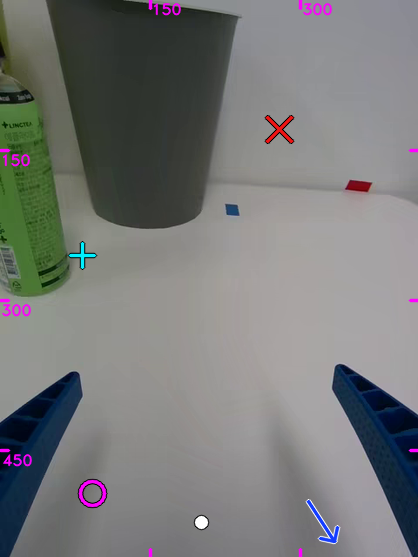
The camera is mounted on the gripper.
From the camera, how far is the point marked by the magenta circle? 0.190 metres.
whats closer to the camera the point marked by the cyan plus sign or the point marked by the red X The point marked by the cyan plus sign.
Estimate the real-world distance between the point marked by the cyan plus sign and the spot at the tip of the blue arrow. 0.329 metres.
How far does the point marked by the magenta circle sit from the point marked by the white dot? 0.063 metres.
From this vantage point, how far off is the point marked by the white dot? 0.183 metres.
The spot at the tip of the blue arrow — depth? 0.182 metres.
